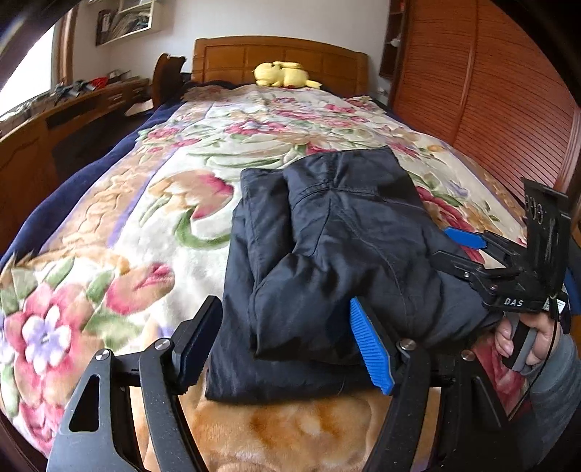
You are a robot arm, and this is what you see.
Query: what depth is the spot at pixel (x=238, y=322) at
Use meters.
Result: 0.147 m.
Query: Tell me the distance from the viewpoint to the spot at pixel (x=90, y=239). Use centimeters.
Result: 23.9 cm.
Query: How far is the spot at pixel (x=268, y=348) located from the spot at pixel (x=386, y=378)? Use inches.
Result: 2.7 in.
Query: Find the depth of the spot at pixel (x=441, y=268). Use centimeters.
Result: 14.4 cm.
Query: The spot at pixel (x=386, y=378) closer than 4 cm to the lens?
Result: No.
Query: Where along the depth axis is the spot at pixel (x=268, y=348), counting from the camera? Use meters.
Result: 0.115 m.
